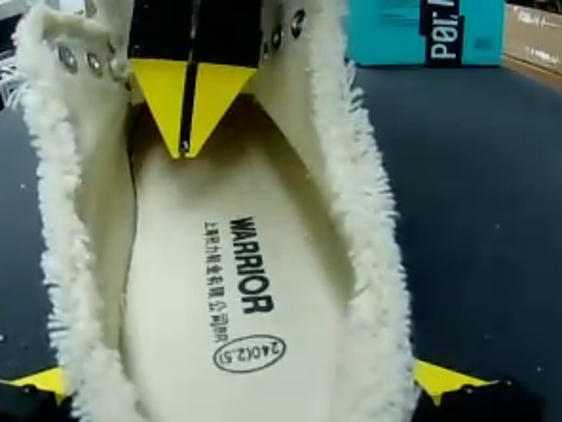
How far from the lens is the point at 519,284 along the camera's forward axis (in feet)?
0.45

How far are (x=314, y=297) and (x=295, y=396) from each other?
3.0 centimetres

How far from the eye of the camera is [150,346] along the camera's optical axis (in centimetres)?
9.2

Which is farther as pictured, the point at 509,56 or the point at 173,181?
the point at 509,56

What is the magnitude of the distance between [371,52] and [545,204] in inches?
11.86

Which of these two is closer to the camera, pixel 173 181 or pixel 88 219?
pixel 88 219

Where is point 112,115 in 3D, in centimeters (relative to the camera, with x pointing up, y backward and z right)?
(3.3, -12.6, -5.7)

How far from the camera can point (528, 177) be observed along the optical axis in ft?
0.69

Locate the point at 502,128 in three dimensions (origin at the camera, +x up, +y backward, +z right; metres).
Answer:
(0.065, -0.277, 0.177)

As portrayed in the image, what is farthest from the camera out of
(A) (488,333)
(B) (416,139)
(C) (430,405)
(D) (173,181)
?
(B) (416,139)

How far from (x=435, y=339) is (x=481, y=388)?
0.05 meters

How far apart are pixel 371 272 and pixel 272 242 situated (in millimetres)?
43

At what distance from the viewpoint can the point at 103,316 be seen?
0.257ft

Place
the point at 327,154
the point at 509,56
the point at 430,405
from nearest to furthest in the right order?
1. the point at 430,405
2. the point at 327,154
3. the point at 509,56

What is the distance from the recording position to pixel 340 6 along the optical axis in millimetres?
107

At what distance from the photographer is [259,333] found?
9.6cm

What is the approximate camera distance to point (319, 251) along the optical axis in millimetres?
112

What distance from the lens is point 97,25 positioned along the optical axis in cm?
12.2

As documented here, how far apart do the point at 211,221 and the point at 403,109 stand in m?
0.24

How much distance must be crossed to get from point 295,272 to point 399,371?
5.1cm

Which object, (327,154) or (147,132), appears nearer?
(327,154)

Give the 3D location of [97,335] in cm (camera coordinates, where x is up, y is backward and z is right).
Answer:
(-2.3, -6.6, -3.4)

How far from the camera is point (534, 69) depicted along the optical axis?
0.71m
